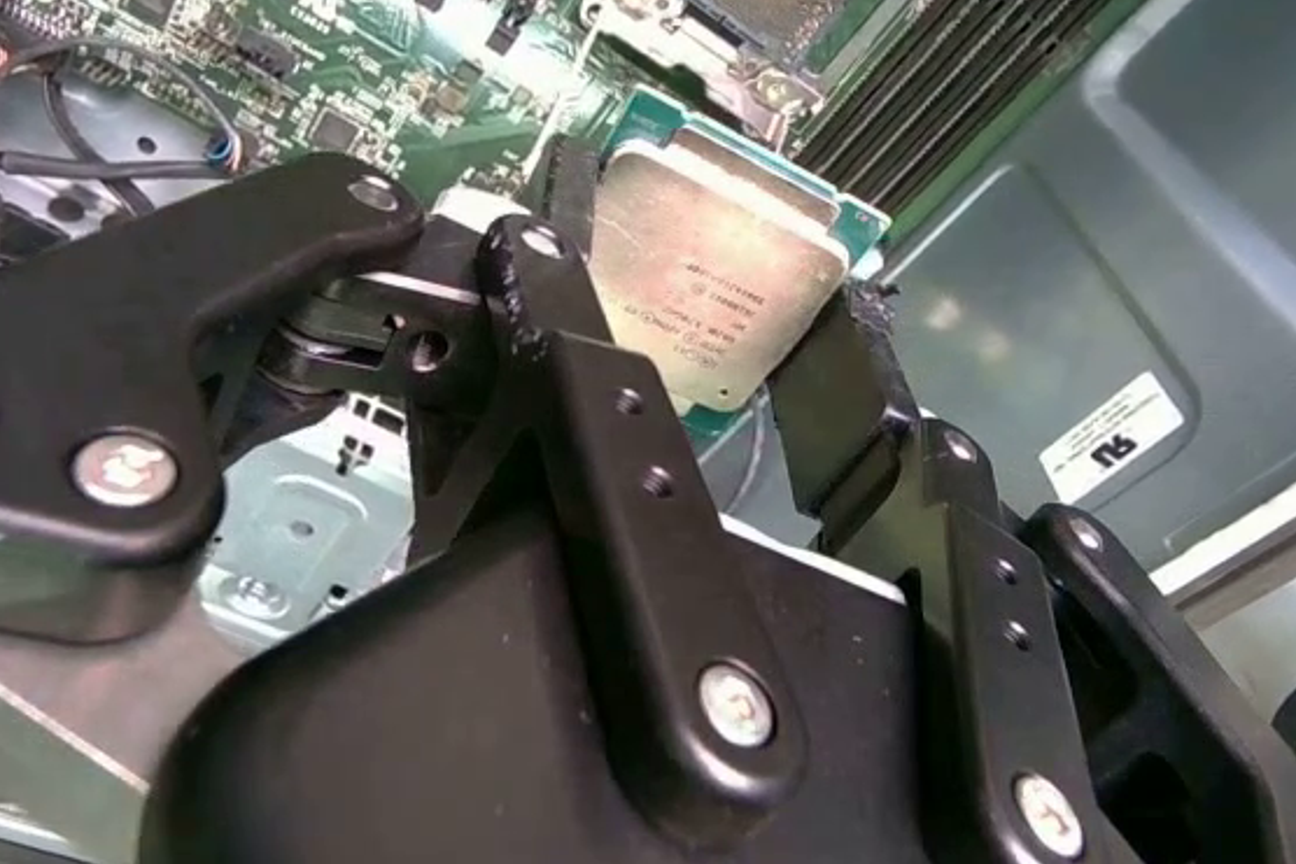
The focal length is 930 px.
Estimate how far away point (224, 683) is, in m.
0.061
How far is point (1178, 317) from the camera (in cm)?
19.2
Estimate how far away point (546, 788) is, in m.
0.060
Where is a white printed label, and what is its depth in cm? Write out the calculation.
Pixel: (1138, 418)
Endpoints: (1052, 483), (1167, 395)
Apparent span = √((1167 − 1052)² + (483 − 395)²) = 145 px
True span ≈ 2.9 cm
Depth = focal length × true span ÷ apparent span = 930 × 2.9 ÷ 145 = 18.6 cm
